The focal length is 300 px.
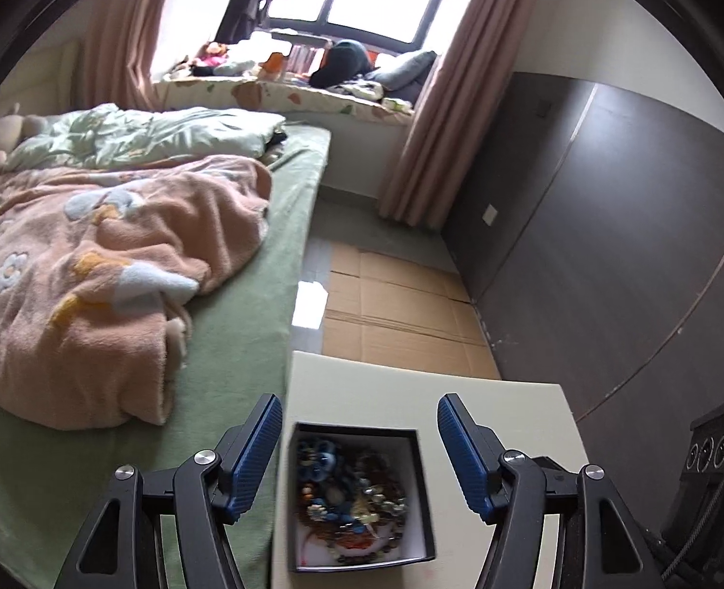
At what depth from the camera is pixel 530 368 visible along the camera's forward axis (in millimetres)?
900

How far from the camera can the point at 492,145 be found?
53.96 inches

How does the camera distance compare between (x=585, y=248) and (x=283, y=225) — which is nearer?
(x=283, y=225)

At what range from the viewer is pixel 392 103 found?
4.627 ft

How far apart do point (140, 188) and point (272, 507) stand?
0.460 meters

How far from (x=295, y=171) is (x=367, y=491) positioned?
791 millimetres

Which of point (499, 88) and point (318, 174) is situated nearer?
point (318, 174)

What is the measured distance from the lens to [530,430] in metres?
0.333

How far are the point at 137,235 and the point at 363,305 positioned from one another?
90.6cm

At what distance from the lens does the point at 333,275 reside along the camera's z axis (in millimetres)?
1221

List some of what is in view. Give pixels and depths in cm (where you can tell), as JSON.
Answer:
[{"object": "black jewelry box", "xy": [418, 473], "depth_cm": 20.8}, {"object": "dark wardrobe wall", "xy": [621, 227]}, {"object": "pink blanket", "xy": [115, 275], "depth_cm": 20.2}, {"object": "cream table", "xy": [491, 410], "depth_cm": 34.5}, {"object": "green bed", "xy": [240, 371], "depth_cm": 28.7}]

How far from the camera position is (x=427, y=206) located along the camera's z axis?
1675mm

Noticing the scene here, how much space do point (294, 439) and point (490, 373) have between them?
102.5 cm

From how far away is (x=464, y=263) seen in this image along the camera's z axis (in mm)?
1520

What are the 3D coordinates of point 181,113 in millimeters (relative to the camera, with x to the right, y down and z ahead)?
(-556, -586, 677)

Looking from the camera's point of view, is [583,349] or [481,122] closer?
[583,349]

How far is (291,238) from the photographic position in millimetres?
517

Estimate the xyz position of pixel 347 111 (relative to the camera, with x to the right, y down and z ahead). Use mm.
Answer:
(-77, -1004, 1396)
